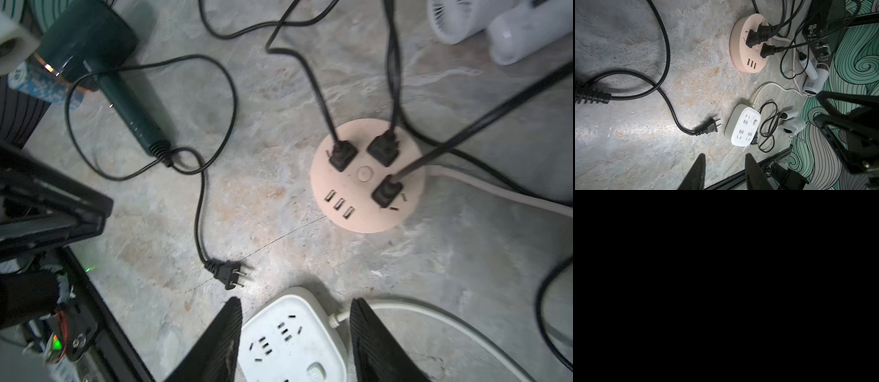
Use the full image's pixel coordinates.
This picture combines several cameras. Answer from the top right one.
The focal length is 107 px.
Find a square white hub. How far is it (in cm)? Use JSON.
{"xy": [743, 126], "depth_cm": 26.6}
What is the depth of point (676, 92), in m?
0.178
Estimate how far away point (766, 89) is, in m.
0.351
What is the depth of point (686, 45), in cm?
17.0
